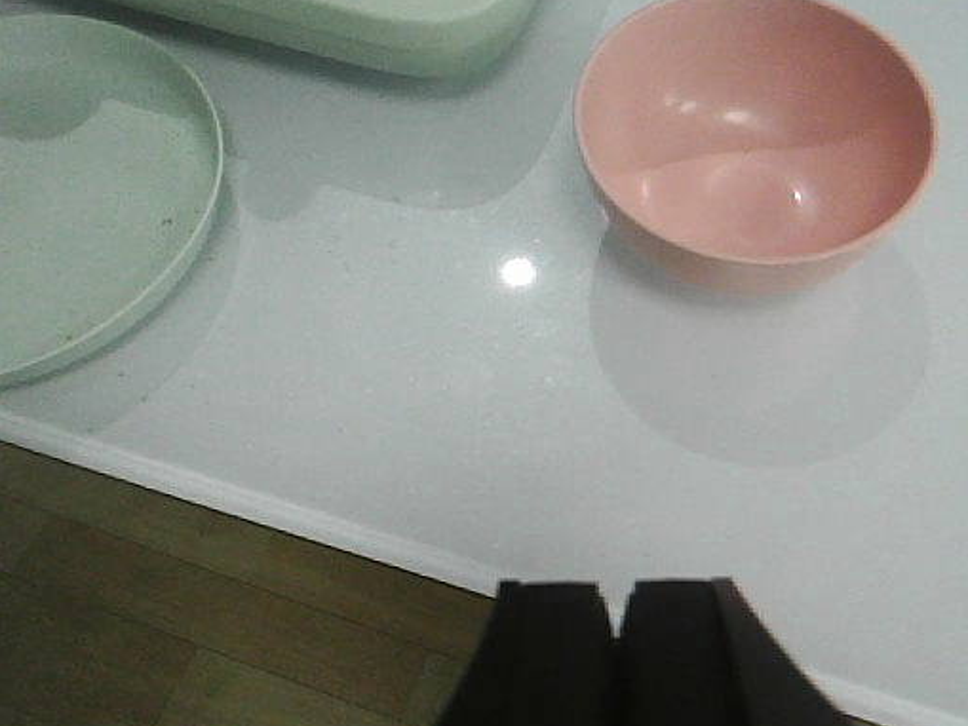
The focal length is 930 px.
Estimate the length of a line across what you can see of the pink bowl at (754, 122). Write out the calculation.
True size ≈ 12.6 cm
Opposite edges: (598, 186), (920, 79)
Size in the image = √((920 − 598)² + (186 − 79)²) = 339 px
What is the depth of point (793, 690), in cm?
8.6
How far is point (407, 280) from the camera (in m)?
0.384
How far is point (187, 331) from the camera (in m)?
0.368
